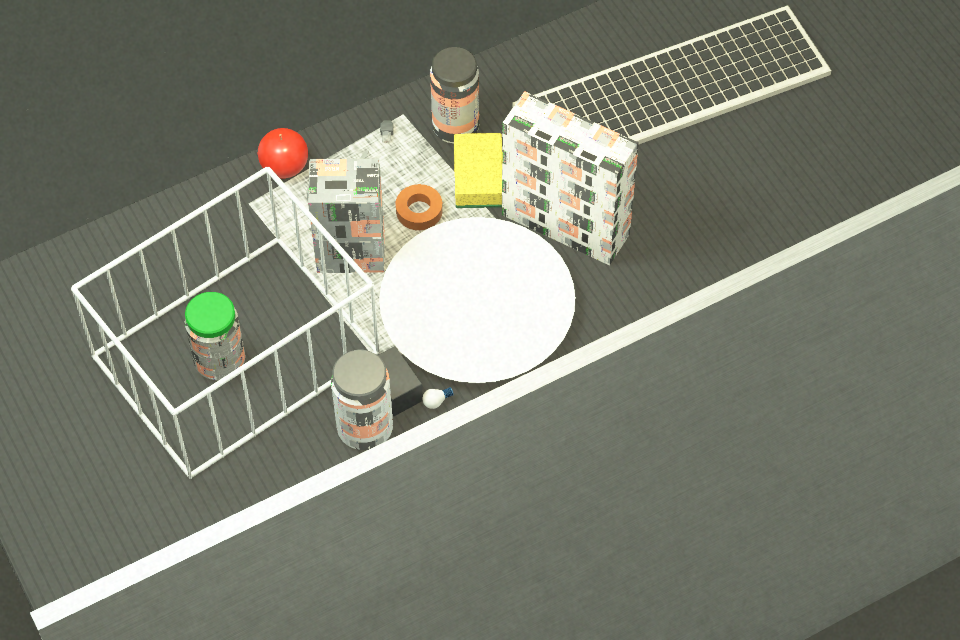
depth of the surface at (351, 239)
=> About 2.80 meters from the camera.
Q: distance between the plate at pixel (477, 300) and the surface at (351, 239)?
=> ~0.19 meters
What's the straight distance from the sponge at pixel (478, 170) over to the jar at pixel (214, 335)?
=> Close to 0.46 meters.
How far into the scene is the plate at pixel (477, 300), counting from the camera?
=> Roughly 2.84 meters from the viewpoint.
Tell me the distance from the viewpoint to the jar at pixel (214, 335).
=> That's 2.68 meters.
